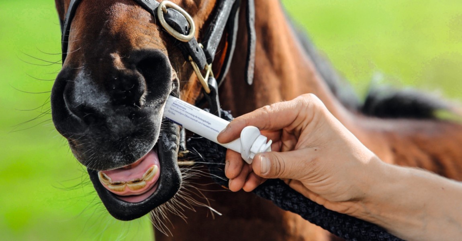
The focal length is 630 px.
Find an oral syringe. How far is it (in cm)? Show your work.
Pixel: (214, 127)
Opposite edges: (165, 105), (270, 151)
Size in pixels = √((270 - 165)² + (151 - 105)²) = 115 px
Real size ≈ 11.5 cm
Distance from the camera = focal length · real size / size in pixels = 630 · 11.5 / 115 = 63.0 cm
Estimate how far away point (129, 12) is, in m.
0.638
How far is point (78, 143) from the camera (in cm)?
60.4
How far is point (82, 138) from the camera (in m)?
0.598
